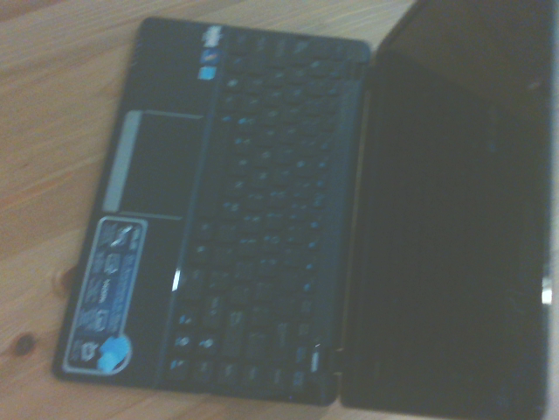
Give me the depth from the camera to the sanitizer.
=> I can't find the sanitizer in this picture.
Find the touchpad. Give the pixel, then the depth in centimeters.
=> [153, 165], 41.0 centimetres
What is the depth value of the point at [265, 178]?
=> roughly 41.1 centimetres
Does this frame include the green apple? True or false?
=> false
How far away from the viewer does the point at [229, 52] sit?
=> roughly 44.2 centimetres
